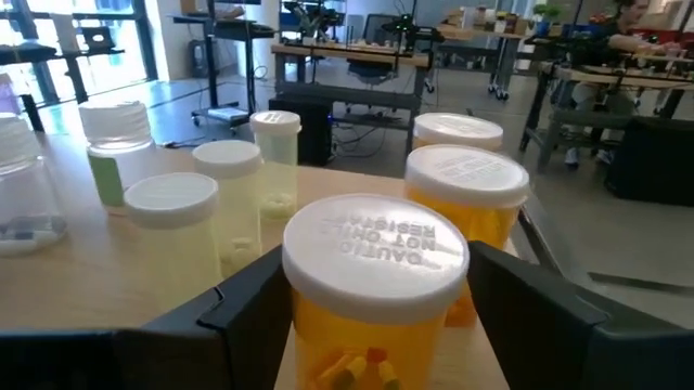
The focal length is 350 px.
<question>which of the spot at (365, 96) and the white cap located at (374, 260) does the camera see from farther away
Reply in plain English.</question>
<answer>Depth comparison of the spot at (365, 96) and the white cap located at (374, 260): the farther is the spot at (365, 96).</answer>
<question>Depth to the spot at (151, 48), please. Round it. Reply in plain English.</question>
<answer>The spot at (151, 48) is at a depth of 4.4 m.</answer>
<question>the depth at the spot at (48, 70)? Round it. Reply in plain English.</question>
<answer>The camera depth at the spot at (48, 70) is 3.2 m.</answer>
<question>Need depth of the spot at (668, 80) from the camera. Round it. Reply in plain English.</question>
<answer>Measured from the camera, the spot at (668, 80) is 2.7 m away.</answer>
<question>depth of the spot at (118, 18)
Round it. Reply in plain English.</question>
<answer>In this image, the depth of the spot at (118, 18) is roughly 4.0 m.</answer>
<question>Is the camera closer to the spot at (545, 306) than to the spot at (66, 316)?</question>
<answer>Yes</answer>
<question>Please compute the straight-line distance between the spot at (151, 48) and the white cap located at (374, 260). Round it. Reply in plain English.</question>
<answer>The estimated distance from the white cap located at (374, 260) to the spot at (151, 48) is 5.4 m.</answer>
